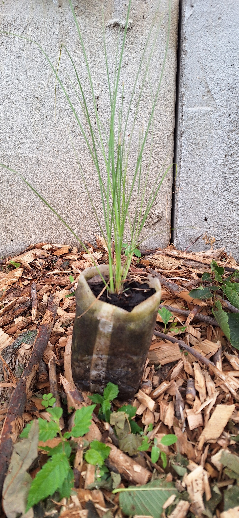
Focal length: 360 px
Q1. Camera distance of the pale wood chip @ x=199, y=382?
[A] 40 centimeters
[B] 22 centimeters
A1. [A] 40 centimeters

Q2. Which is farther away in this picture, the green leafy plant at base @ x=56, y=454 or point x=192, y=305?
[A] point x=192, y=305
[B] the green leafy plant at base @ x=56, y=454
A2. [A] point x=192, y=305

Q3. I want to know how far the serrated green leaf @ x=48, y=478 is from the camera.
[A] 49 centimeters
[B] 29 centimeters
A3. [B] 29 centimeters

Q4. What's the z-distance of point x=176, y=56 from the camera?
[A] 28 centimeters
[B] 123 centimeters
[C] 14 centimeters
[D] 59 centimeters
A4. [D] 59 centimeters

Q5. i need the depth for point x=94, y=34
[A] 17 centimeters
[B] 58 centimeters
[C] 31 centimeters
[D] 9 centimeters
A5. [B] 58 centimeters

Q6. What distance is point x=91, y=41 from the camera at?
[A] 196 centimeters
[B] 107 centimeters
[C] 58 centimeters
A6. [C] 58 centimeters

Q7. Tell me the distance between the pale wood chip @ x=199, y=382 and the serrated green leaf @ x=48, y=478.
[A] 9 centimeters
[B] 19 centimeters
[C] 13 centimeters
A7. [B] 19 centimeters

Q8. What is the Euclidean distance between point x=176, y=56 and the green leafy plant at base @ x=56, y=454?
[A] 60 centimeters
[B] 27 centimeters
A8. [A] 60 centimeters

